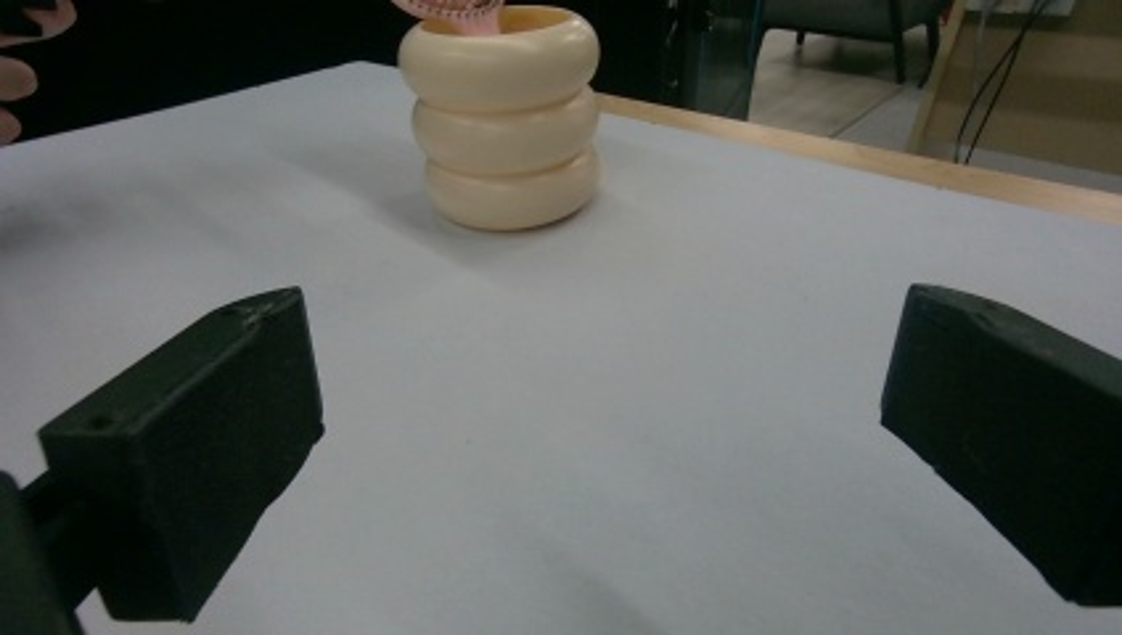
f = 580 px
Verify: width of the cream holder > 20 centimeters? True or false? false
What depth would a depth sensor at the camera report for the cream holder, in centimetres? 27.8 centimeters
